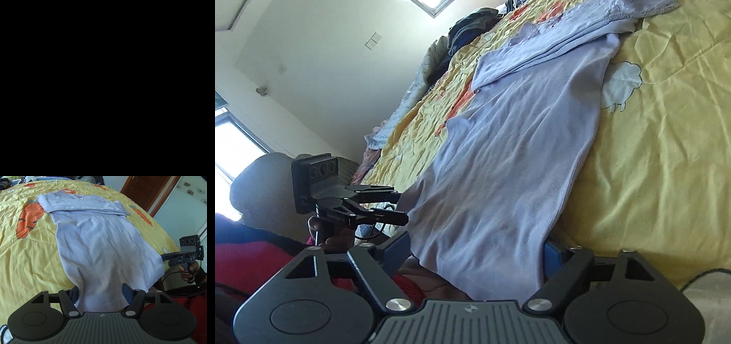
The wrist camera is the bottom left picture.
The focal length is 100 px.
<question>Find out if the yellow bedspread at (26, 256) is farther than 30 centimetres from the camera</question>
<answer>No</answer>
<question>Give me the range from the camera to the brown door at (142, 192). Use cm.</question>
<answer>176 centimetres</answer>
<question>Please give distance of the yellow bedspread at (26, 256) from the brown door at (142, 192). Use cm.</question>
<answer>259 centimetres</answer>
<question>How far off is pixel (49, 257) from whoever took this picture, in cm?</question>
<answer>16 centimetres</answer>
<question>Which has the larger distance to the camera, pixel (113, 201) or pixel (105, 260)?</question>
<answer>Pixel (113, 201)</answer>
